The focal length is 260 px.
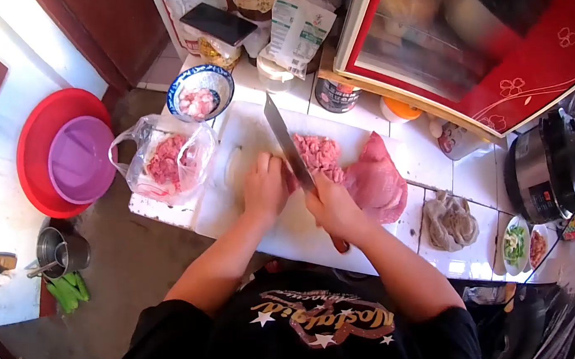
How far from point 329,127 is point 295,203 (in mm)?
185

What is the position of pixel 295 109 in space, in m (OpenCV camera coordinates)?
(0.020, -0.156, 0.555)

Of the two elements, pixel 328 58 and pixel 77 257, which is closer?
pixel 328 58

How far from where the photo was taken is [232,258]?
388 millimetres

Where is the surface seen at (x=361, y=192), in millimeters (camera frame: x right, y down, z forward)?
(146, 25, 488)

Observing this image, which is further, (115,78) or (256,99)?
(115,78)

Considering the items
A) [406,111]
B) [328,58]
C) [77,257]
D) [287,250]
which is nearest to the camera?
[328,58]

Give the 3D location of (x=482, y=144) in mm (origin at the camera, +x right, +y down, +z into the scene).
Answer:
(481, -83, 487)

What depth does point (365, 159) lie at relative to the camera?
0.516 meters

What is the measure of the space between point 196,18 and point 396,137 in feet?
1.828

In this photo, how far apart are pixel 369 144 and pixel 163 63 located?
1.776 m

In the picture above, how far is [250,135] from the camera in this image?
1.716ft

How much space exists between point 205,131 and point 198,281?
0.899 feet

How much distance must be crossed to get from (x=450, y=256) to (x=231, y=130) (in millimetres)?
595

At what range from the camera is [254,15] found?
42.7 cm

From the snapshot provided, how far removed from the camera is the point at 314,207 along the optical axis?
0.383 m

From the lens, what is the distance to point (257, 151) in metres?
0.512

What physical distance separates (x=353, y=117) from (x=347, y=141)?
8.0 centimetres

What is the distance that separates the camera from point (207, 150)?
0.474 m

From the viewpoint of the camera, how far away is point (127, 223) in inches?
47.51

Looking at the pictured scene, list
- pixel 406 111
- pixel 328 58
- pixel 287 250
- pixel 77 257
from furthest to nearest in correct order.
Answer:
pixel 77 257 > pixel 406 111 > pixel 287 250 > pixel 328 58

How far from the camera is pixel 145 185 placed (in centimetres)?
47.1
